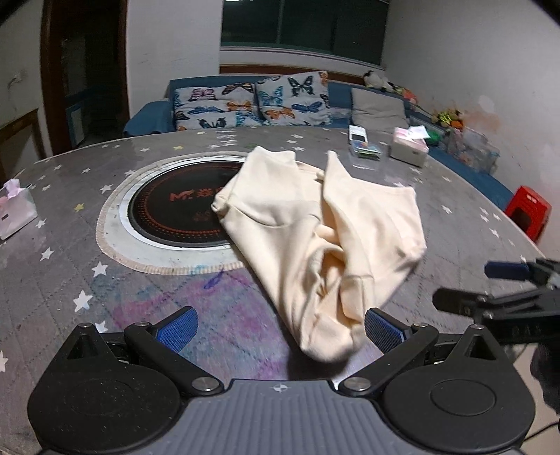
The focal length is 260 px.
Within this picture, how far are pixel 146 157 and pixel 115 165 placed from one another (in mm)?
67

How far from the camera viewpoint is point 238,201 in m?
0.303

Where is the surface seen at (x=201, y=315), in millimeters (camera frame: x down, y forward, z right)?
(57, 203, -67)

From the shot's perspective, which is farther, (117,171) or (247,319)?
(117,171)

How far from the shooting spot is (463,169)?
154.9 centimetres

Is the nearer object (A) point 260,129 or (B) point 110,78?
(A) point 260,129

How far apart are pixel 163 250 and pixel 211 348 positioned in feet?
0.433

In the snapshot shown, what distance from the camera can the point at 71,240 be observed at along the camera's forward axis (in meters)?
0.252

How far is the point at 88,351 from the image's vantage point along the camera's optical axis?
0.072 metres

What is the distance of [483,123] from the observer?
61.16 inches

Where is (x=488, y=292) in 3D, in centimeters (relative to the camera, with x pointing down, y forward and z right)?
(5.7, 24.2, 25.5)

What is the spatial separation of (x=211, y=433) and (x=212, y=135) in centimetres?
61.1

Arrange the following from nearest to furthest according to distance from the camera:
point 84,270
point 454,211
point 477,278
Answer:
point 84,270 → point 477,278 → point 454,211

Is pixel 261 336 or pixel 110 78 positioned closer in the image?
pixel 261 336

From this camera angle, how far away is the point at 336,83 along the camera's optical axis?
1.932m

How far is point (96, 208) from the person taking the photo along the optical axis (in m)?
0.309

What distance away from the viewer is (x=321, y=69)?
7.456 ft

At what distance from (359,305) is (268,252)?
0.346 ft

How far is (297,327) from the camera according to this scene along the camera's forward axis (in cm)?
17.7

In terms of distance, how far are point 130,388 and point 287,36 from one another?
10.341ft

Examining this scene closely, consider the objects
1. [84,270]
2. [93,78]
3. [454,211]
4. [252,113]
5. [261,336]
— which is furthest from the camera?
[93,78]

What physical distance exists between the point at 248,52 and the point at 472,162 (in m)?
2.228

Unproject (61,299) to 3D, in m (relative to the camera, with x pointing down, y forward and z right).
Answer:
(0.054, 0.188, -0.221)
